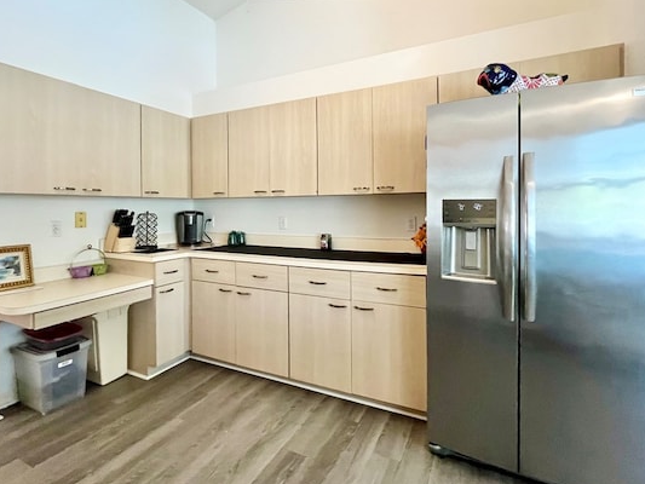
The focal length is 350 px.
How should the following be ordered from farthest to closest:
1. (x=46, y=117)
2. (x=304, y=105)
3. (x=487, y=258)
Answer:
(x=304, y=105)
(x=46, y=117)
(x=487, y=258)

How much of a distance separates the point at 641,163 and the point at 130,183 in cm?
305

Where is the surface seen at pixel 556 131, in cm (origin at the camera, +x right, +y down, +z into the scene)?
(98, -47, 153)

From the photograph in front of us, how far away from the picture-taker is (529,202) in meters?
1.56

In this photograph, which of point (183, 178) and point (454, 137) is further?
point (183, 178)

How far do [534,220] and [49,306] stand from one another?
8.31 feet

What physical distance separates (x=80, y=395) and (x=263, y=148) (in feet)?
7.36

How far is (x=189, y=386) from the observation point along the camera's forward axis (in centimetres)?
258

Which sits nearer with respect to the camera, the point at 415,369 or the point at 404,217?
the point at 415,369

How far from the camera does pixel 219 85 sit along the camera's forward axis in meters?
3.73

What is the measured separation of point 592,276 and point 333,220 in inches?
74.3

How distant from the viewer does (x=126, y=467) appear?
5.78ft

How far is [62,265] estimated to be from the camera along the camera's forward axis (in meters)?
2.55

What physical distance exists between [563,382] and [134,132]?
10.4ft

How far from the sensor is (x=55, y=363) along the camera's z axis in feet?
7.30

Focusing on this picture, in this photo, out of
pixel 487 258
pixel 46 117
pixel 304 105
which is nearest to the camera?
pixel 487 258

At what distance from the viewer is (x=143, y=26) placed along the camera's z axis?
3004 mm

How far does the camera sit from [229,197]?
3.27 meters

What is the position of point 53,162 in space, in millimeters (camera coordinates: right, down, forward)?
(-1764, -522, 2213)

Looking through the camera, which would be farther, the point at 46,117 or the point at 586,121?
the point at 46,117

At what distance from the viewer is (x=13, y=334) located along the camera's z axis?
2.30 m

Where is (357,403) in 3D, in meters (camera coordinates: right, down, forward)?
(0.23, 1.07, 2.42)

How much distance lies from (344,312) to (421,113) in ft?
4.68
